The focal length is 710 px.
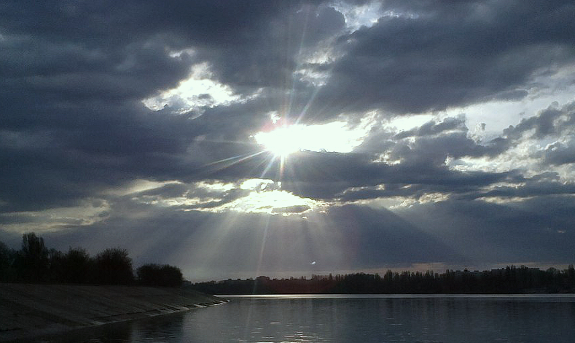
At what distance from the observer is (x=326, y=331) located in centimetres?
7870

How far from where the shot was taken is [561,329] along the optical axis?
75.3 meters

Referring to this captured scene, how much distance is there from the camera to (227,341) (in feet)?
212

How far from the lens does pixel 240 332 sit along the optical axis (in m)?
78.8

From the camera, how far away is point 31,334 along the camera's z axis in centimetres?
7329

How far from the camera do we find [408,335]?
69214mm

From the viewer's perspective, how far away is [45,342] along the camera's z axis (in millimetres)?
64813

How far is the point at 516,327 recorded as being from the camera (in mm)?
79525

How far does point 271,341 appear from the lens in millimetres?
64134
